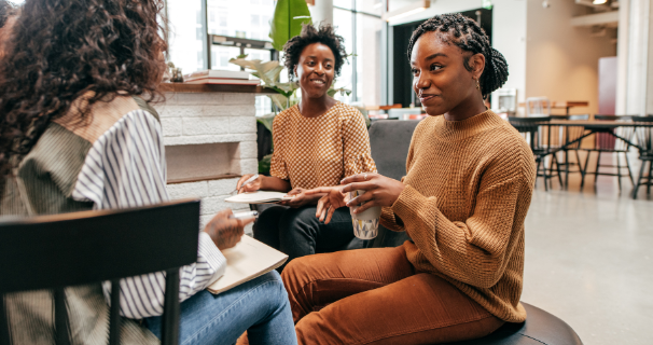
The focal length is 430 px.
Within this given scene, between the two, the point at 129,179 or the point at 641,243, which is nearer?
the point at 129,179

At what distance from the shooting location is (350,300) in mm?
1155

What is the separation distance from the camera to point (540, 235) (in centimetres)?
355

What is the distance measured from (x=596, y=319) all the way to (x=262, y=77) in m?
2.18

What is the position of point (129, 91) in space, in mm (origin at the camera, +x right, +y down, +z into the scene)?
(-331, -137, 709)

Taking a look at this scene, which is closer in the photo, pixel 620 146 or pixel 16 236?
pixel 16 236

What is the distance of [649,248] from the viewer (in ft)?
10.4

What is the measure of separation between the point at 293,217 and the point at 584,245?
2494mm

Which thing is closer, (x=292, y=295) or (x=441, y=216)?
(x=441, y=216)

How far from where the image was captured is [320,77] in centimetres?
211

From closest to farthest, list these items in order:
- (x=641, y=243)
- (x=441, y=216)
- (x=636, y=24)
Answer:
(x=441, y=216)
(x=641, y=243)
(x=636, y=24)

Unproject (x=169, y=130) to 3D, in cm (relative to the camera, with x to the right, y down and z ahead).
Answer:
(-87, -23, 236)

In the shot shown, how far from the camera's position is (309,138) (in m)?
2.10

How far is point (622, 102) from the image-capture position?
832 centimetres

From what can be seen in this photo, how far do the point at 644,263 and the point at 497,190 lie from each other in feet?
8.14

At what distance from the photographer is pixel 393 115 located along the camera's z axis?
6.69 metres

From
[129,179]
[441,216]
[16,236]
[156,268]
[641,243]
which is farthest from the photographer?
[641,243]

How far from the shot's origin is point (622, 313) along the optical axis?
219 centimetres

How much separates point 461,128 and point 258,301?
73 cm

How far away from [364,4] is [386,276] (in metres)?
10.5

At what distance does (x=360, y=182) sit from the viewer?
1093 mm

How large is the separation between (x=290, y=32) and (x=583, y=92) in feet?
36.4

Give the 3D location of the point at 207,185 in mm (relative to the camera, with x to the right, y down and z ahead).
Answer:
(-717, 80, 2572)
